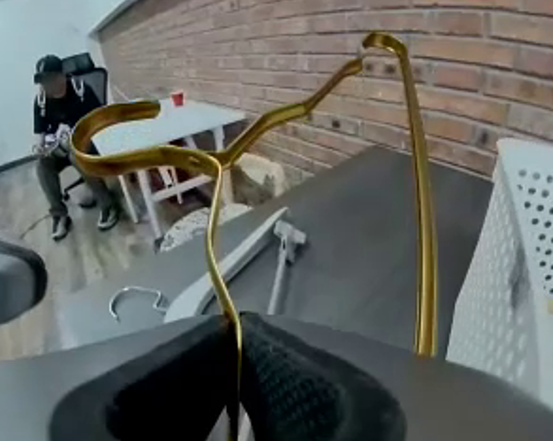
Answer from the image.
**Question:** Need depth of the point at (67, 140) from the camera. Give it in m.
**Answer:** I'd say 1.534 metres.

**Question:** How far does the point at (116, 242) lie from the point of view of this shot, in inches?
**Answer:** Depth: 65.0 inches.

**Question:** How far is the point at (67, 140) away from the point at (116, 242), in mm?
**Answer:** Close to 770 millimetres.

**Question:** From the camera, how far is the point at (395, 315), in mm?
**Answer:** The point at (395, 315) sits about 353 millimetres away.

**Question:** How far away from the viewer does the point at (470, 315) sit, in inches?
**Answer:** About 9.9 inches.

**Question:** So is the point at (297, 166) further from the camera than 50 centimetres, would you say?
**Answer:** yes

